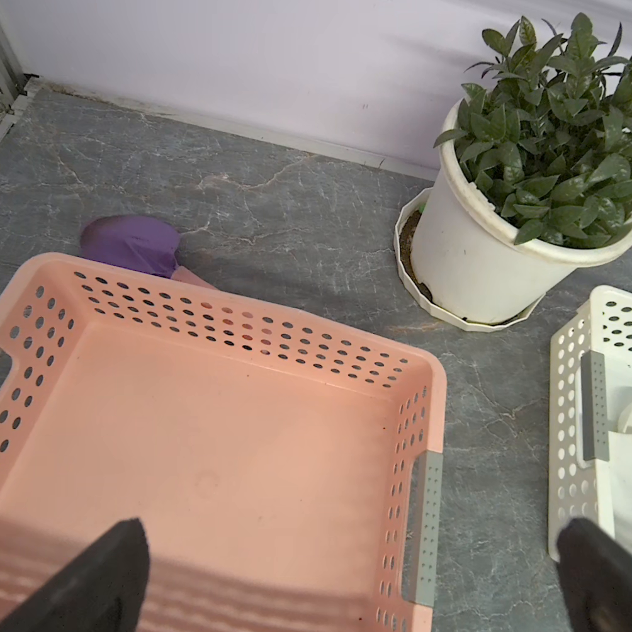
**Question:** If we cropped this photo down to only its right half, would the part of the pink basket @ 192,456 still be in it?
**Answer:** no

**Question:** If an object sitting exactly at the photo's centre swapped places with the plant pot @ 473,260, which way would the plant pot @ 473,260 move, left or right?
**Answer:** left

